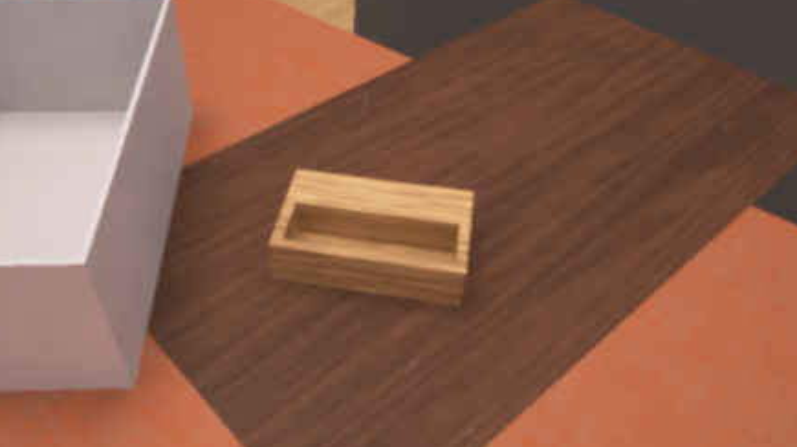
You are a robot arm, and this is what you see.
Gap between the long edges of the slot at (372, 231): 3 centimeters
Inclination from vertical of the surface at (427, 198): 90 deg
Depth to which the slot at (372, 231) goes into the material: 2 centimeters
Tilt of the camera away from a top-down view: 47 deg
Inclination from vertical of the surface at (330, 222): 0 deg
